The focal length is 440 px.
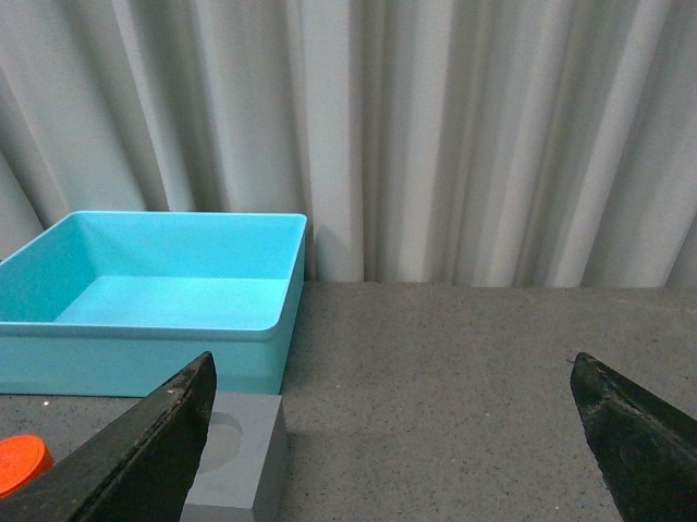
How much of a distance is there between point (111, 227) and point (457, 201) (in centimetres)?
48.5

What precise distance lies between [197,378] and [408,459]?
0.34m

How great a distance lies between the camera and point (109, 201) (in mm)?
586

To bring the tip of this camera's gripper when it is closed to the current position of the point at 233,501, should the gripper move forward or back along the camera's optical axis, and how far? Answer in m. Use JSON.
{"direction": "forward", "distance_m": 0.164}

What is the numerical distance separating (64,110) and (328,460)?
49.7cm

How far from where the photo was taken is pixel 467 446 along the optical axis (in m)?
0.39

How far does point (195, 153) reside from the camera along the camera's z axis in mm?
582

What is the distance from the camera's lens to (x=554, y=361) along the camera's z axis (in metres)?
0.49

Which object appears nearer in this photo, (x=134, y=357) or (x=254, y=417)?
(x=254, y=417)

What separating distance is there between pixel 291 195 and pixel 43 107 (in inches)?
12.19

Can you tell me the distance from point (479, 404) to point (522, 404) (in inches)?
1.71

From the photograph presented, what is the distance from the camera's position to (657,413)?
7.7 centimetres

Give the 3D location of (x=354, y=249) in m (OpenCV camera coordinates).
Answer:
(0.007, -0.024, 0.612)

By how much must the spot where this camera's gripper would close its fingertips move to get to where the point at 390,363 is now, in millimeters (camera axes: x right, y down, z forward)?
(38, 87, 385)

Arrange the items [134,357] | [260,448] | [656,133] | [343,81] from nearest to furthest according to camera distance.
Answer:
[260,448] < [134,357] < [343,81] < [656,133]

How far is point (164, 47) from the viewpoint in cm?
50.1

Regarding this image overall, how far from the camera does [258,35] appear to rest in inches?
19.12

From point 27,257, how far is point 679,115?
0.79 metres

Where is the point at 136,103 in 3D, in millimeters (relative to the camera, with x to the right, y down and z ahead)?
(-264, -202, 534)

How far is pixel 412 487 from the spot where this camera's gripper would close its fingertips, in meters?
0.31

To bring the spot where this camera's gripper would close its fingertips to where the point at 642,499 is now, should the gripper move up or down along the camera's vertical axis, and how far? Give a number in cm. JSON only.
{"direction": "down", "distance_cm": 2.0}

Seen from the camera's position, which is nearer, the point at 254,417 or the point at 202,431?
the point at 202,431

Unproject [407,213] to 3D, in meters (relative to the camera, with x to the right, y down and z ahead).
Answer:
(0.080, -0.072, 0.591)

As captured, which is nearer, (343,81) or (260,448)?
(260,448)

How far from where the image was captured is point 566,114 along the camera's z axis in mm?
538

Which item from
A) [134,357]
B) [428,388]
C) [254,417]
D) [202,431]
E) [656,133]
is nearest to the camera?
[202,431]

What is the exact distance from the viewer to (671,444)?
7.2 centimetres
